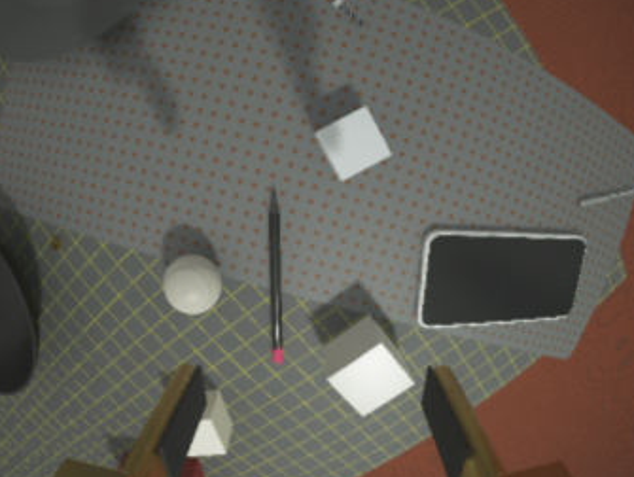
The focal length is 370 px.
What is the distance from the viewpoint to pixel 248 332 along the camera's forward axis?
0.270 meters

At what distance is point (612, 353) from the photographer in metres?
1.183

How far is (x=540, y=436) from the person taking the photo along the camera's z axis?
1263 mm

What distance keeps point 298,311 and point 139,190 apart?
14.5 cm

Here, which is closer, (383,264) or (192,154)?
(192,154)

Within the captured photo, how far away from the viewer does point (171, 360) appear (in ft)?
0.895

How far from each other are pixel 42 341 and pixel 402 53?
381 mm

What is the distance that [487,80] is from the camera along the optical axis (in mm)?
233

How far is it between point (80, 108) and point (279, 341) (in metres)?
0.230

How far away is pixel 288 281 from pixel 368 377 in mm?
87

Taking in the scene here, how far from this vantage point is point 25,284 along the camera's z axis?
217mm

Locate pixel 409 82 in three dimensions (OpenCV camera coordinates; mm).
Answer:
(63, -107, 232)

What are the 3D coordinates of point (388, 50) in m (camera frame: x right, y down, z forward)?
(0.049, -0.128, 0.226)

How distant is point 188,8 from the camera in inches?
8.35

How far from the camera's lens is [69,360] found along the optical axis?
0.270 m
